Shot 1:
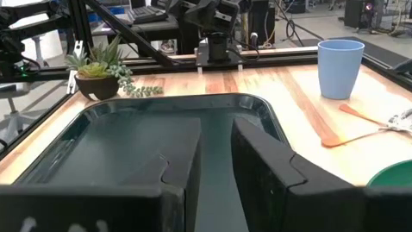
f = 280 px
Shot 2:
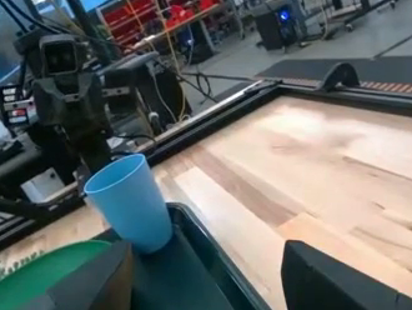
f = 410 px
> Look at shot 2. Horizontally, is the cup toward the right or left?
Left
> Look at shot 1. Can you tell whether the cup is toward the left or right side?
Right
